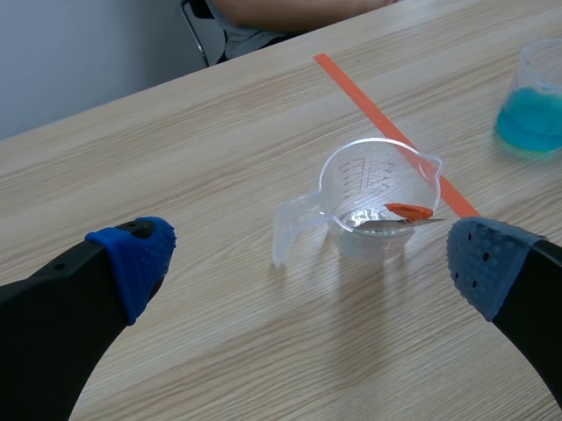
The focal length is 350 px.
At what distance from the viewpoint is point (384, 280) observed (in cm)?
31.9

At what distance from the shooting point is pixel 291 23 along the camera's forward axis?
28.94 inches

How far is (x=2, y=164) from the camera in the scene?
1.454ft

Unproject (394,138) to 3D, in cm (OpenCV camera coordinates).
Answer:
(13.3, -9.6, 41.3)

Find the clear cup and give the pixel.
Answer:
[378,206]

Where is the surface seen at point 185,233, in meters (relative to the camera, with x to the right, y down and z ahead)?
(-0.104, 0.017, 0.365)

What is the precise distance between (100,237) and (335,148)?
14.01 inches

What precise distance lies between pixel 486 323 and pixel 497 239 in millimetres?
251

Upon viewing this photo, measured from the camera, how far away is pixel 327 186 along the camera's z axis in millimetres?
295

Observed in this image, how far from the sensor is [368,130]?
42.3 cm

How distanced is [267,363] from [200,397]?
60 mm

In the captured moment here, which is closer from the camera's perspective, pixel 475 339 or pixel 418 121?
pixel 475 339

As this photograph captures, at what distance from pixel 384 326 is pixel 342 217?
116 millimetres

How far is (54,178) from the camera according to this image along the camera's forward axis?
42.3cm

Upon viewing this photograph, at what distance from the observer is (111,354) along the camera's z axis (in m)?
0.302

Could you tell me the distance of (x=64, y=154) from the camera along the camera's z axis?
0.445 meters

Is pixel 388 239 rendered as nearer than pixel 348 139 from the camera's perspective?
Yes

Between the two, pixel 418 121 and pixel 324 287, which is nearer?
pixel 324 287
